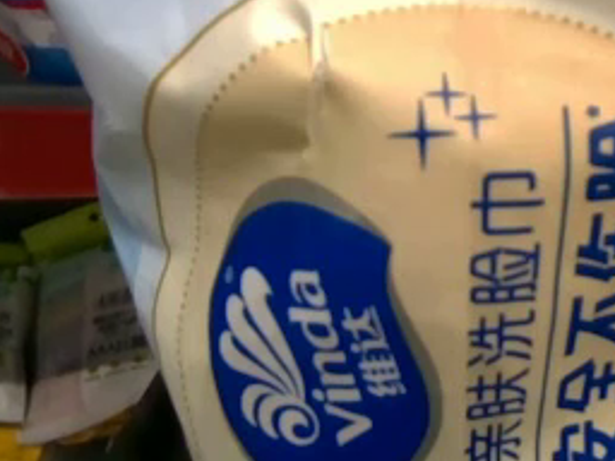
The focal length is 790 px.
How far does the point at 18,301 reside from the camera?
72.6 cm

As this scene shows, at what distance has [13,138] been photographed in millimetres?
353

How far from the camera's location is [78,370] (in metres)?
0.665

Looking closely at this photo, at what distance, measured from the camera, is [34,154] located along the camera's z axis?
0.356m

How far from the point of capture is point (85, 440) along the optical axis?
668 mm

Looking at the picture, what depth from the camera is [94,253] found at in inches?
28.56

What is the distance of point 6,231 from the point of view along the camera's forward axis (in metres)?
0.772

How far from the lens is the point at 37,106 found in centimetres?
35.2

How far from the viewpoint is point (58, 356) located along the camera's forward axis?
683 millimetres
